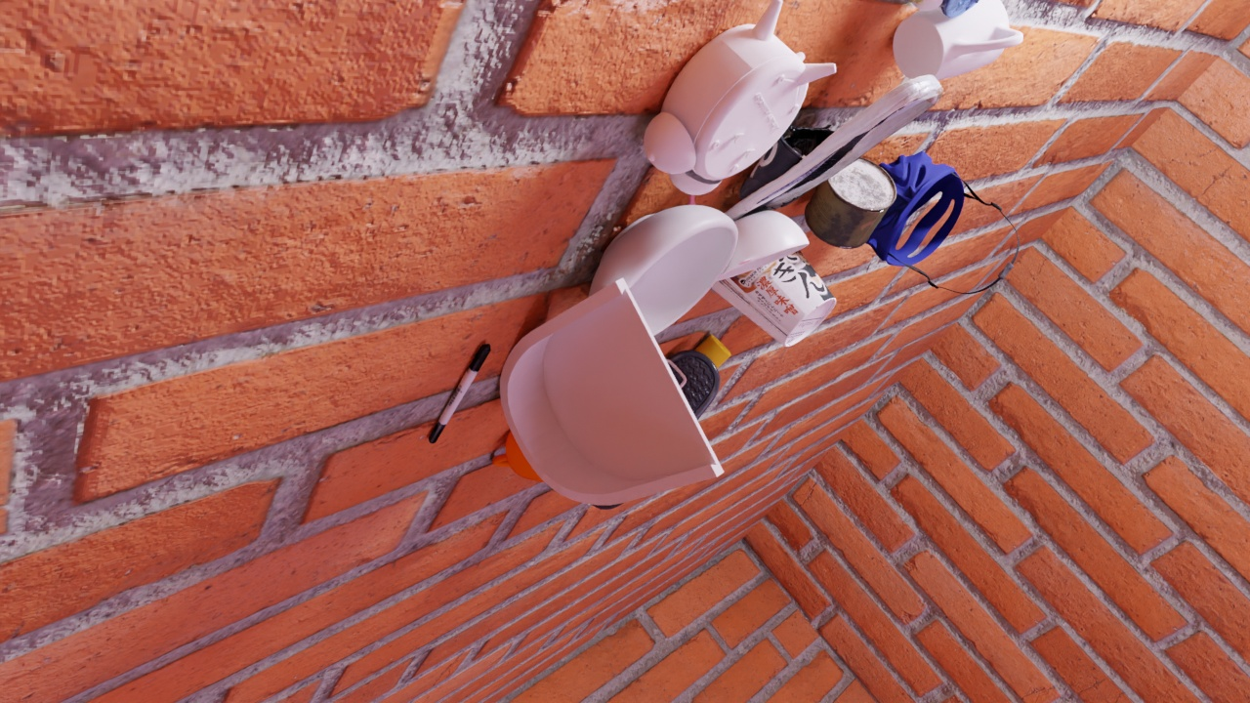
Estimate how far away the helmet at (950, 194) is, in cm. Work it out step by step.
Edges: (880, 166), (1020, 247)
True span across the line of sight ≈ 21.5 cm
Span in pixels = √((1020 - 880)² + (247 - 166)²) = 162 px
Focal length ≈ 900 px
Depth = focal length × true span / span in pixels = 900 × 21.5 / 162 = 119.4 cm
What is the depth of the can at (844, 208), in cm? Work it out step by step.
Edges: (876, 164), (824, 242)
True span across the line of sight ≈ 11.6 cm
Span in pixels = √((876 - 824)² + (242 - 164)²) = 94 px
Depth = focal length × true span / span in pixels = 900 × 11.6 / 94 = 111.1 cm
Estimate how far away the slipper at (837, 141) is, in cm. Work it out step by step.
Edges: (734, 219), (936, 78)
True span across the line of sight ≈ 25.3 cm
Span in pixels = √((936 - 734)² + (219 - 78)²) = 246 px
Depth = focal length × true span / span in pixels = 900 × 25.3 / 246 = 92.6 cm
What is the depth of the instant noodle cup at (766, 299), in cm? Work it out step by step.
Edges: (724, 279), (795, 344)
True span across the line of sight ≈ 12.2 cm
Span in pixels = √((795 - 724)² + (344 - 279)²) = 96 px
Depth = focal length × true span / span in pixels = 900 × 12.2 / 96 = 114.4 cm
